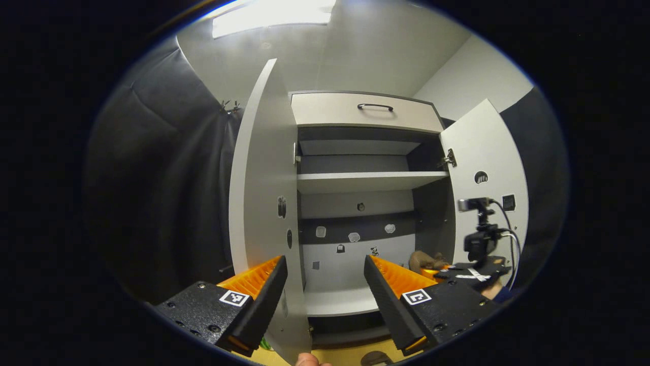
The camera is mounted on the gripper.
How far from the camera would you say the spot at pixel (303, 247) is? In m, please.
0.574m

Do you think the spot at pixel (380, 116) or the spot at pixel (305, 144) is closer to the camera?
the spot at pixel (380, 116)

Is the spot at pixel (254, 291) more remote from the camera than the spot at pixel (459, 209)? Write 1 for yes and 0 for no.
0

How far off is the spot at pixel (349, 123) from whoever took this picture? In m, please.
0.411m

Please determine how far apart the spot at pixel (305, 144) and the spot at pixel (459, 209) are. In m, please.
0.538m

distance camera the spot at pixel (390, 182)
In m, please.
0.468m

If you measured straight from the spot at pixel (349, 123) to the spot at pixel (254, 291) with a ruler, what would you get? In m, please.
0.445m

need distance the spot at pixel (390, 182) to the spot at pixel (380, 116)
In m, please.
0.231m

